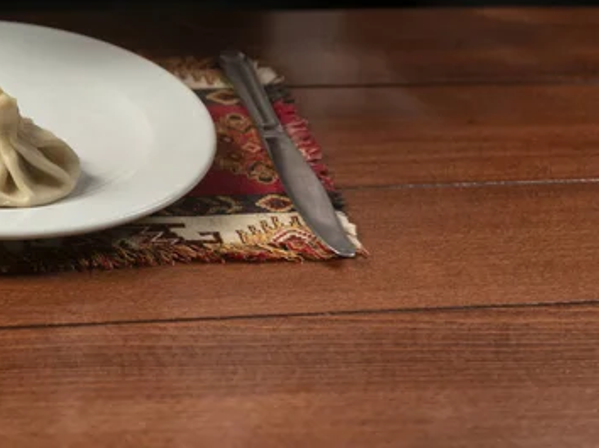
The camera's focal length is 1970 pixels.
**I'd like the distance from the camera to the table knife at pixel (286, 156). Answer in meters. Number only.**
1.098

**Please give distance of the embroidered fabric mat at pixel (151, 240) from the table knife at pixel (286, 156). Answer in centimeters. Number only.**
11.8

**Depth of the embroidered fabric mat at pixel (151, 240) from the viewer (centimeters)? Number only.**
102.0

